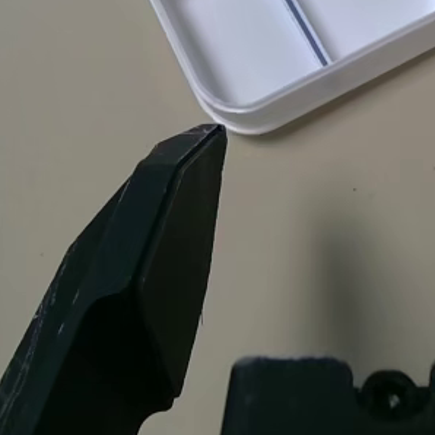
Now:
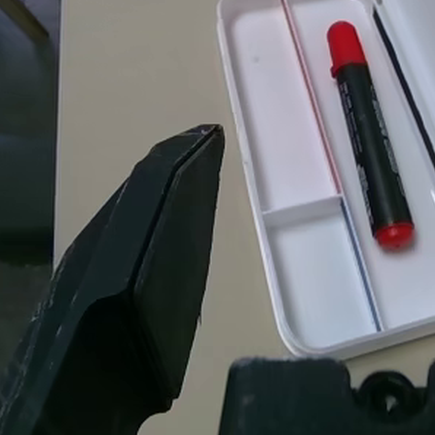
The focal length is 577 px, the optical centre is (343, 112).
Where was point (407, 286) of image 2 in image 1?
[354, 7]
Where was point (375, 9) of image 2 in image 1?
out of view
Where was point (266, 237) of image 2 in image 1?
out of view
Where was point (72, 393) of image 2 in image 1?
on the gripper
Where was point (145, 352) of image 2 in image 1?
on the gripper
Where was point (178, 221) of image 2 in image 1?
on the gripper
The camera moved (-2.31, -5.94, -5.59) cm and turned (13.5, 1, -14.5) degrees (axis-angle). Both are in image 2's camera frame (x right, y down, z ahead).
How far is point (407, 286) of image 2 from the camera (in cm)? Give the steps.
Match in image 1: (354, 7)
Lens distortion: small
Without the rotation = (354, 7) rotated by (-13.5, -1, 14.5) degrees = (352, 147)
Disparity in y = 147 - 286 = -139 px
Pixels from centre = 147 - 112 = 35 px
Depth = (focal length × move down - pixels from centre × move ahead) / disparity = (577 × (-5.94) - 35 × (-5.59)) / (-139) = (-3427.38 - (-195.65)) / (-139) = -3231.73 / (-139) = 23.2 cm
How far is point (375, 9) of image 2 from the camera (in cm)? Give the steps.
Match in image 1: out of view, so can't triangulate
Estimated depth ≈ 30.7 cm
